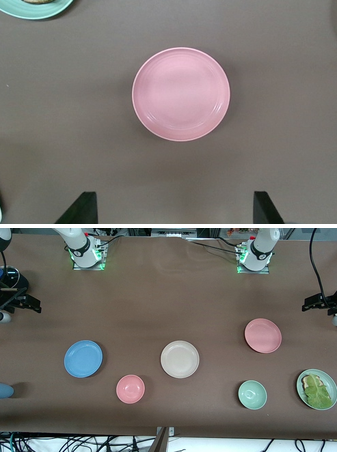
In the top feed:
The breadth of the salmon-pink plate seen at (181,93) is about 7.8 inches.
